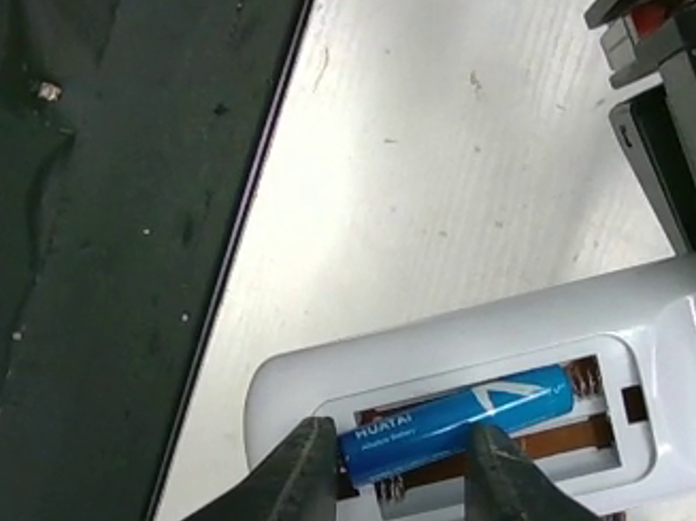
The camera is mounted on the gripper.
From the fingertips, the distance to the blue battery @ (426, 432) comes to 0.5 centimeters.
